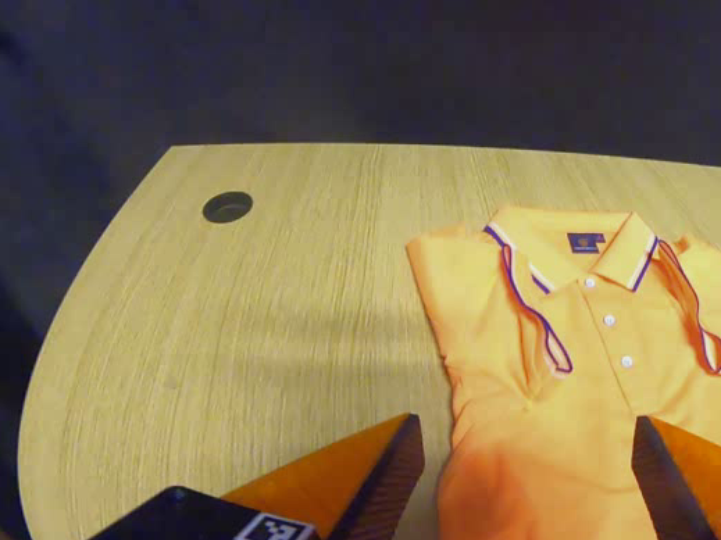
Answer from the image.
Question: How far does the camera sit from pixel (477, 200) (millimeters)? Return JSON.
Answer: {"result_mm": 466}

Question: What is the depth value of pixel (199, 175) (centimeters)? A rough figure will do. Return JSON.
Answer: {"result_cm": 53}

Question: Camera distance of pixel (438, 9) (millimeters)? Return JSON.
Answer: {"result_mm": 401}

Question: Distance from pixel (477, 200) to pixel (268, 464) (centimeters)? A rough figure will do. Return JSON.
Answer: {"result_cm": 36}

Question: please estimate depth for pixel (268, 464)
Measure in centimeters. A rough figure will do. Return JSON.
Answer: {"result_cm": 26}

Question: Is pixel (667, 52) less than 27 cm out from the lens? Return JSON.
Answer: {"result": false}

